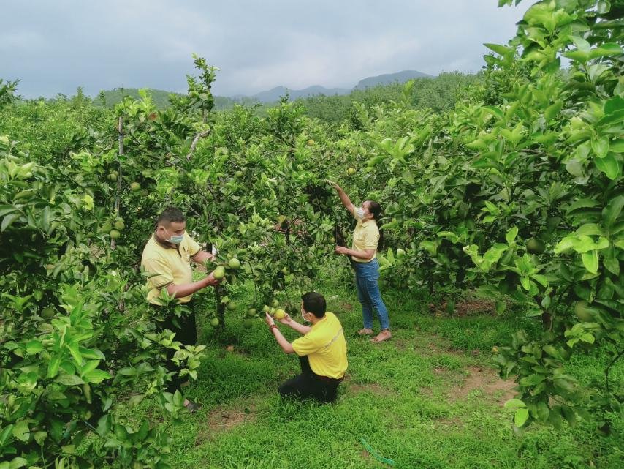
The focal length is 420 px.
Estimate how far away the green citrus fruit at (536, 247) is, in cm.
193.6
